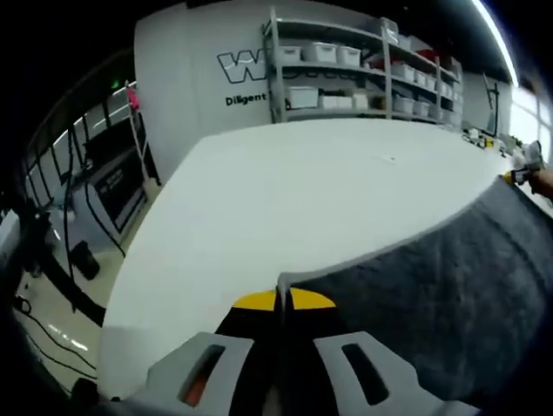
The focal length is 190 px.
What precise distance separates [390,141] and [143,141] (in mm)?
2315

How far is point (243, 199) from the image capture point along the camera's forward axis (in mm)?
255

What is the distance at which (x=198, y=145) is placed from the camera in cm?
64.1

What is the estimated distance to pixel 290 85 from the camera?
2.079 meters

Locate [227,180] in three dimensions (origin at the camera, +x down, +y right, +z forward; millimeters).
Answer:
(-49, -86, 317)

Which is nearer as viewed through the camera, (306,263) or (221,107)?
(306,263)

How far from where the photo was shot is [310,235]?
0.596 feet

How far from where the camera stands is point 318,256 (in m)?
0.157

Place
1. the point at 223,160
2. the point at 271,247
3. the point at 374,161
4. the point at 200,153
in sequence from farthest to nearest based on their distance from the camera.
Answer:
the point at 200,153 > the point at 223,160 > the point at 374,161 > the point at 271,247

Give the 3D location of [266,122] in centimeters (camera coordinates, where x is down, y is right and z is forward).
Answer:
(-112.3, -13.0, 226.6)

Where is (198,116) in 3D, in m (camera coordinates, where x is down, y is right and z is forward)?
(-1.123, -0.960, 1.947)

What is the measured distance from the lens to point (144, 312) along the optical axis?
11.6cm

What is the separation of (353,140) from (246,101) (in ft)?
6.774

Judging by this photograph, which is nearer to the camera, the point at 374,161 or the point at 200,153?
the point at 374,161

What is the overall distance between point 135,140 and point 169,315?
2.298m

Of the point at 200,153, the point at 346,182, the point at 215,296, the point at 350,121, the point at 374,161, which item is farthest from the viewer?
the point at 350,121

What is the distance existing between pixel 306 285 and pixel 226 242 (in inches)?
3.92

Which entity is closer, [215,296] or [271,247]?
[215,296]

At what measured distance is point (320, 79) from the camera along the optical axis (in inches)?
82.60

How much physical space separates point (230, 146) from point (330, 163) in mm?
331

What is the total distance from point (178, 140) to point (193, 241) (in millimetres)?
2240

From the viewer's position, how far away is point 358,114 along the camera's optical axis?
7.914ft

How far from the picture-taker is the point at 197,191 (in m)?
0.296
